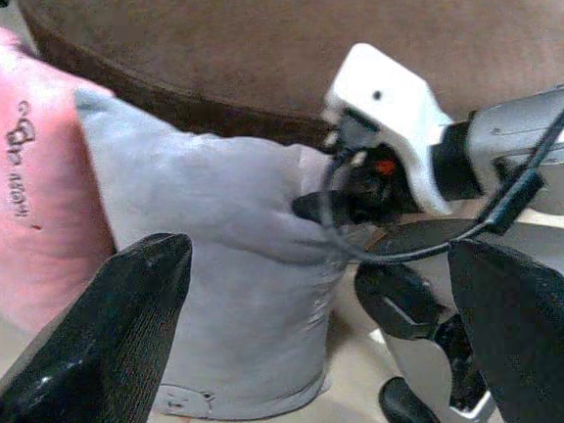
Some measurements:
- Could you tell me how far apart the spot at x=100, y=40 and the spot at x=424, y=109 really are?
A) 15 cm B) 31 cm
- B) 31 cm
- Give the 3D distance separating the spot at x=251, y=310 and the spot at x=411, y=277.
A) 8 cm B) 15 cm
- B) 15 cm
- Tell me if the spot at x=106, y=303 is nearer to the camera than 4 cm.
A) No B) Yes
- A) No
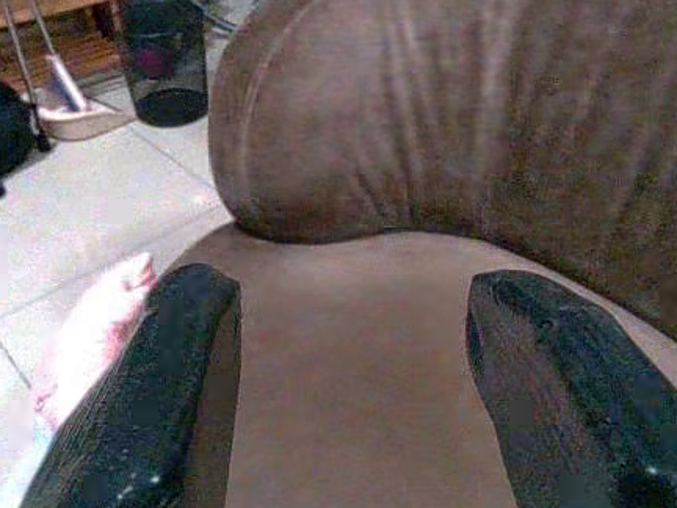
- Could you tell me how far apart the spot at x=444, y=163 and the spot at x=354, y=377 really are?
A) 18 cm B) 28 cm
- B) 28 cm
- Give the 3D distance separating the spot at x=480, y=278 and the spot at x=569, y=223.
A) 62 cm B) 95 cm
- A) 62 cm
- Tell me if the spot at x=444, y=163 is nearer to the camera than 120 cm.
A) No B) Yes
- B) Yes
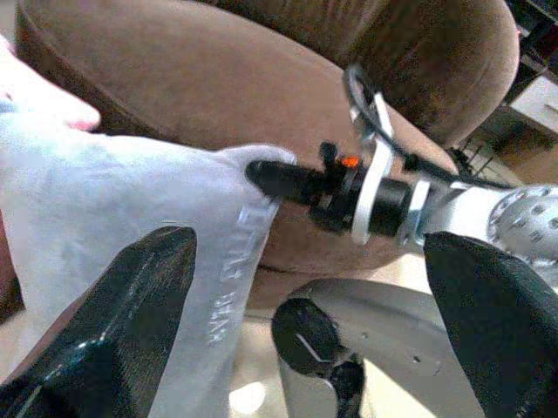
- Could you tell me how far apart the spot at x=465, y=242 and the spot at x=81, y=152 really are?
A) 29 cm B) 56 cm
- A) 29 cm
- Give the 3D distance separating the spot at x=51, y=168 and the spot at x=404, y=37.
A) 76 cm B) 445 cm C) 247 cm D) 137 cm
- A) 76 cm
- Tell me if the spot at x=81, y=152 is nearer to the camera than 40 cm.
A) Yes B) No
- A) Yes
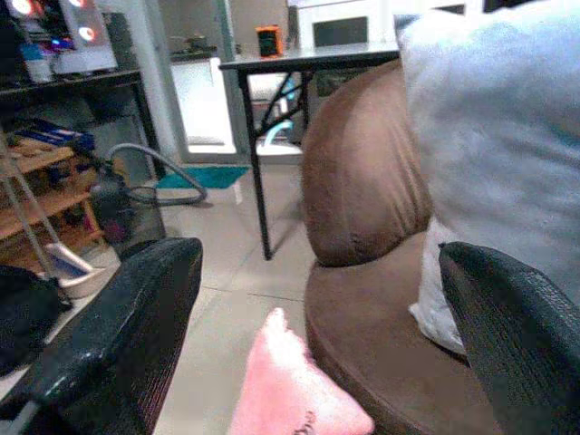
- Could you tell me how far apart the spot at x=454, y=362 and the spot at x=157, y=326 really are?
A) 48 cm B) 6 cm C) 12 cm D) 24 cm
- A) 48 cm
- Give the 3D distance separating the spot at x=497, y=275 and the spot at x=423, y=29.
A) 151 cm B) 16 cm C) 72 cm D) 34 cm
- D) 34 cm
- Tell me if the spot at x=497, y=275 is nearer to the camera than 10 cm.
A) No B) Yes
- B) Yes
